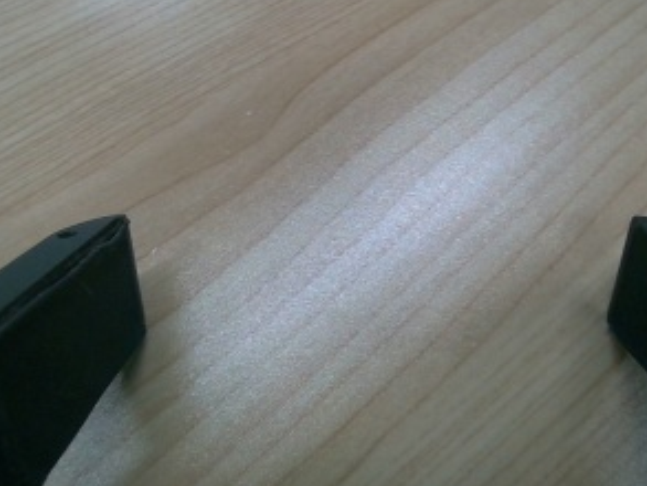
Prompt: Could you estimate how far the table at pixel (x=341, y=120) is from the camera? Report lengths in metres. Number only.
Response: 0.114

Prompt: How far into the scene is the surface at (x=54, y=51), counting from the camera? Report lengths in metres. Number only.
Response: 0.124

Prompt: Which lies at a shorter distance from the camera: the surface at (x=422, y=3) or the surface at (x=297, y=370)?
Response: surface at (x=297, y=370)

